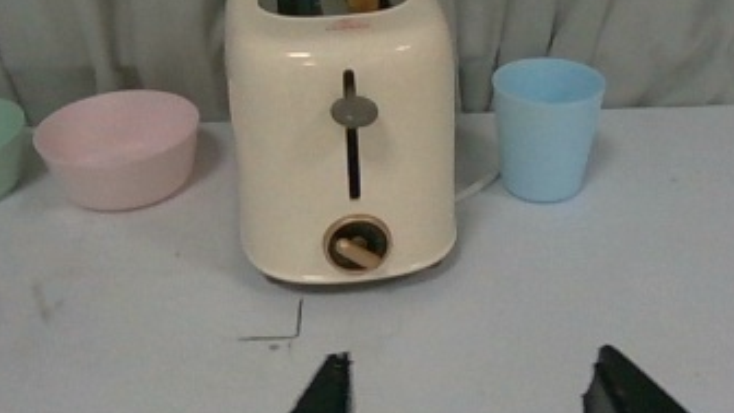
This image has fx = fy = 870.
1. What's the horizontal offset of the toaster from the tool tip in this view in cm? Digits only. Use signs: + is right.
-1.9
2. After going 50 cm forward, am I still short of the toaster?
No.
